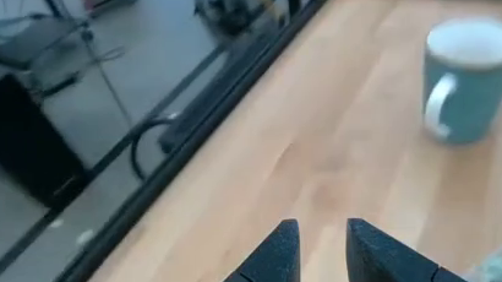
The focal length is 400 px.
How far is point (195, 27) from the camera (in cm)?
274.7
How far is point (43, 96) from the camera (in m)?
2.50
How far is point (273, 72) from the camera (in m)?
0.63
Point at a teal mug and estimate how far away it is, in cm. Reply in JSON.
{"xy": [473, 45], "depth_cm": 39.5}
